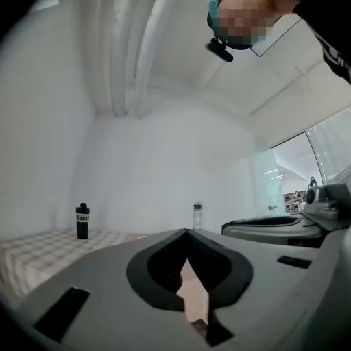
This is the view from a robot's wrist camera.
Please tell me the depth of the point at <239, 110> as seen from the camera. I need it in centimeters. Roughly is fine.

202

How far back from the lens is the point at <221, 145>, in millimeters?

1285

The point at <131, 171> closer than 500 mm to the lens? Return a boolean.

false

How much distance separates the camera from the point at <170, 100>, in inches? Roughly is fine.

49

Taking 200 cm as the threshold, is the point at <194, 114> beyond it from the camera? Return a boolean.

false

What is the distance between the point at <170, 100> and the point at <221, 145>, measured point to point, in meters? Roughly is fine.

0.95

